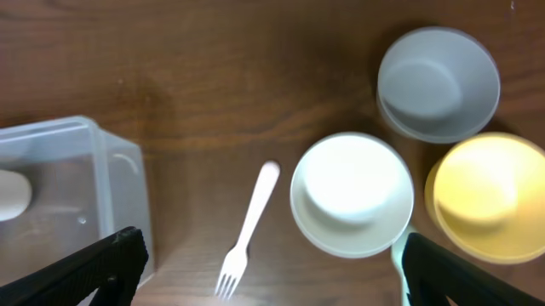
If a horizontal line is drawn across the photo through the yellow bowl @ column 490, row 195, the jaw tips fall below it.
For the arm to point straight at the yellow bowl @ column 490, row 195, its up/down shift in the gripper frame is 9.8 cm down.
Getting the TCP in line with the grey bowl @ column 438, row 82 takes 19.5 cm to the right and 1.3 cm up.
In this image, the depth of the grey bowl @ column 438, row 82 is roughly 32.0 cm.
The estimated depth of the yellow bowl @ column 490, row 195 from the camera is 30.0 cm.
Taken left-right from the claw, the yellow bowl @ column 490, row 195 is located 24.1 cm to the right.
